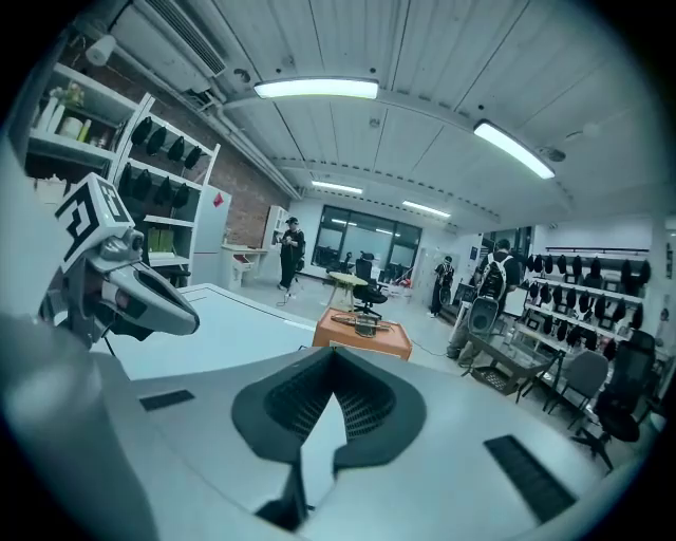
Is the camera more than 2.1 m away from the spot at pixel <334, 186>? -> yes
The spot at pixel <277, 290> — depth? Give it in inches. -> 126.3 in
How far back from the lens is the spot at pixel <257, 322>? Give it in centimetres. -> 43.5 cm
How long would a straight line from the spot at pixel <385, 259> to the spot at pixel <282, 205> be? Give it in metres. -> 3.464 m
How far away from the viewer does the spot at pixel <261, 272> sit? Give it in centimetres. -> 367.7 cm
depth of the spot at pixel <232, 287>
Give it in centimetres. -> 251.8 cm
